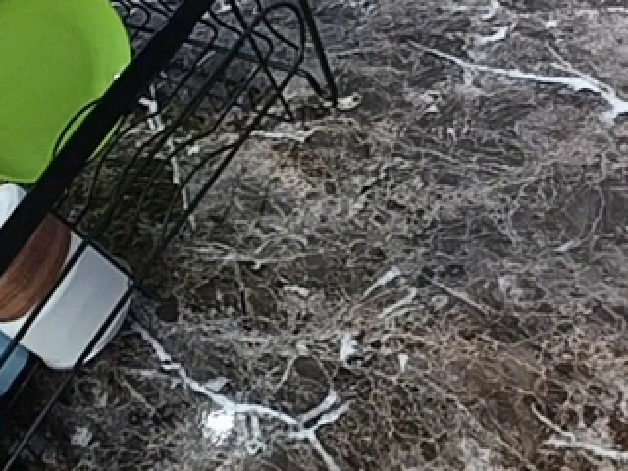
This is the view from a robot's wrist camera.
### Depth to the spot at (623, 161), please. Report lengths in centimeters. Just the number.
34.4

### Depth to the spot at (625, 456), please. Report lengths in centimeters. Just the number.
27.6

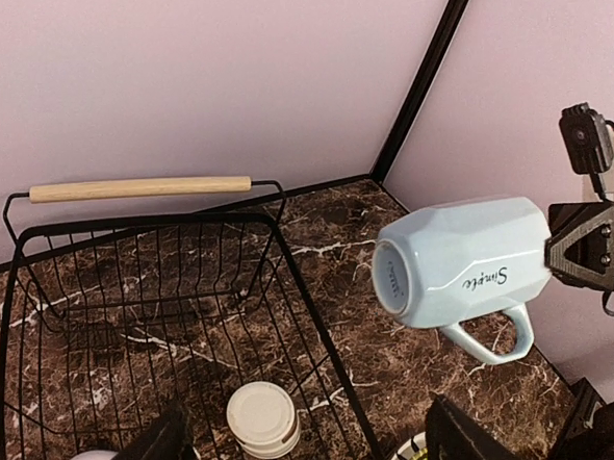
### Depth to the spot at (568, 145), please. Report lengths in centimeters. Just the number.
22.5

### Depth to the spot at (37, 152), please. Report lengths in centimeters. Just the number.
37.4

